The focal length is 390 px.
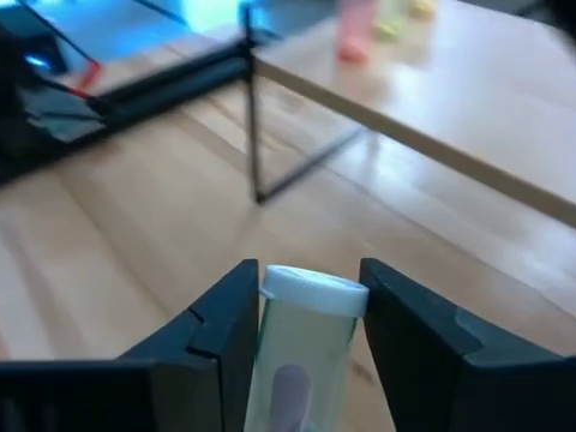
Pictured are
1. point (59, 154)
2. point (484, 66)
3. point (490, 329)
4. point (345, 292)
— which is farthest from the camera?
point (59, 154)

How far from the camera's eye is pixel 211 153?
0.425 metres

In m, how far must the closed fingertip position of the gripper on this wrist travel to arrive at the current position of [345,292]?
0.020

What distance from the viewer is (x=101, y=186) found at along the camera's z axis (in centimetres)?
38.8

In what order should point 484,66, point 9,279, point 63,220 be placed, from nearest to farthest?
point 484,66 < point 9,279 < point 63,220

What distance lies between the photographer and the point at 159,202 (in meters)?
0.374

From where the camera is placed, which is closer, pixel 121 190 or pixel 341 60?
pixel 341 60

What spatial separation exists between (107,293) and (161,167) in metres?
0.154

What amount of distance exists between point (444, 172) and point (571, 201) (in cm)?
23.5

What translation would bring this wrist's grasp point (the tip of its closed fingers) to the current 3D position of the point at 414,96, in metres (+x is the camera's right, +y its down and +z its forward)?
(0.066, -0.088, 0.122)

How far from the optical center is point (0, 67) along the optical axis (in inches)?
13.27

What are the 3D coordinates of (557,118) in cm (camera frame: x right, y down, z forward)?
(15.0, -5.4, 21.6)

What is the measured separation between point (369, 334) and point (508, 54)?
0.258 meters

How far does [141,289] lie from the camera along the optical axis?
1.006 feet

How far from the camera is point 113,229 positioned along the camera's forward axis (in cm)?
34.9

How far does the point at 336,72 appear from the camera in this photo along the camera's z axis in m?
0.251

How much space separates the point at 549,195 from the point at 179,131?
380 mm

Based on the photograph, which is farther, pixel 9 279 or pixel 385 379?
pixel 9 279

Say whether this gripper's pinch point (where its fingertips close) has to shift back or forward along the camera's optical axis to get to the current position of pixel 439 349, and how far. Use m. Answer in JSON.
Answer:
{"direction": "back", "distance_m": 0.042}

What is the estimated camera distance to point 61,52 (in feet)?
5.099

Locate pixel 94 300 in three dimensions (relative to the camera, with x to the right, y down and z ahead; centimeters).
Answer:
(-15.0, 6.5, 29.9)

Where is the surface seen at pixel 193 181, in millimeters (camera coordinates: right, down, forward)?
(-95, -35, 393)

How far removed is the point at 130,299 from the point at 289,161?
0.684 ft

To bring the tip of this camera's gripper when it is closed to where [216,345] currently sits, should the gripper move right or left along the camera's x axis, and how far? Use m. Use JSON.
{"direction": "left", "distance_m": 0.020}

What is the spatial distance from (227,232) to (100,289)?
4.43 inches

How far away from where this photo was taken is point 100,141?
0.436m

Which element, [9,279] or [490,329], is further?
[9,279]
